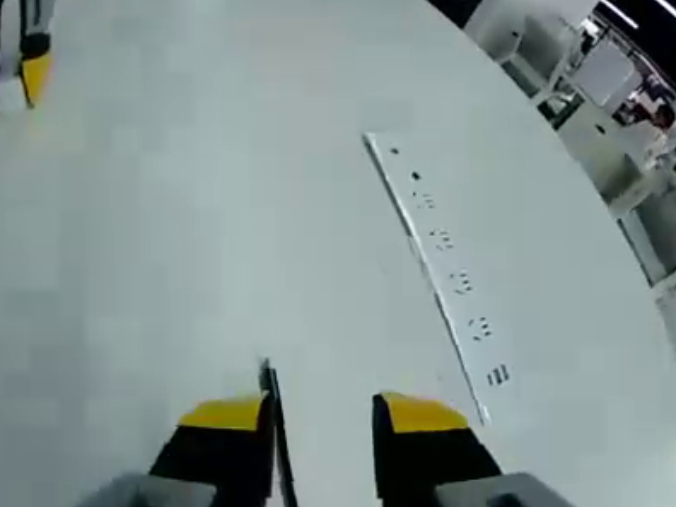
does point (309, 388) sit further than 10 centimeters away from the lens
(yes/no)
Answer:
Yes
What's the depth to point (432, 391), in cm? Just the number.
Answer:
28.7
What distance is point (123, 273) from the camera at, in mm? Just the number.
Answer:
229
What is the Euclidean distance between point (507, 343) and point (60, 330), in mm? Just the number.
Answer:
430
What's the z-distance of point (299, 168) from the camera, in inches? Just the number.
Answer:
16.7
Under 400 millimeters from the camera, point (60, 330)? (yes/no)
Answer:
Yes
